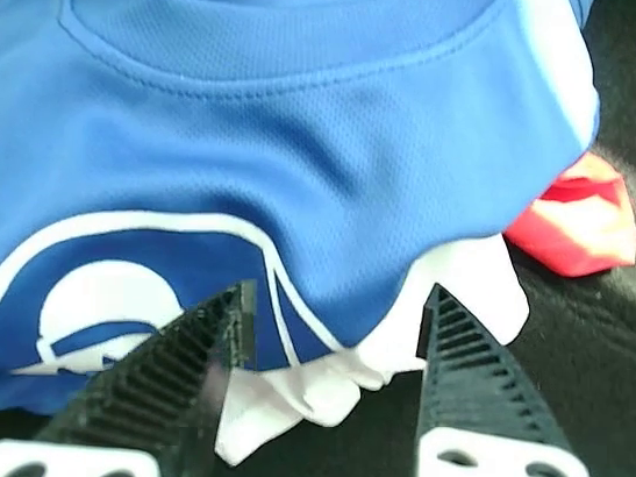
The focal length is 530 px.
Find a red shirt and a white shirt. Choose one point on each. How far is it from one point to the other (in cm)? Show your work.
Red shirt: at (577, 222), depth ≈ 21.0 cm
White shirt: at (321, 391), depth ≈ 20.8 cm
Offset across the image ≈ 12.1 cm
Depth offset = 21.0 − 20.8 = 0.2 cm
Total distance = √(offset across the image² + depth offset²) = √(12.1² + 0.2²) = 12.1 cm
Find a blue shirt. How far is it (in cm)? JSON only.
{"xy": [227, 140], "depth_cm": 15.4}
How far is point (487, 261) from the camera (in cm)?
19.4
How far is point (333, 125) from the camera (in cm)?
14.9
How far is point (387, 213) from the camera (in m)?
0.146
